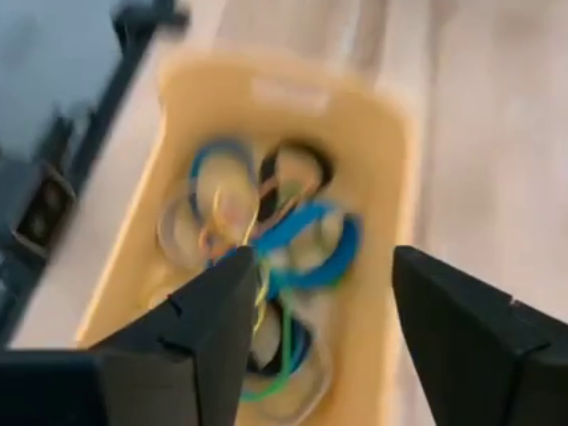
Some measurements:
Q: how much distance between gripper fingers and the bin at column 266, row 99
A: Approx. 16.6 cm
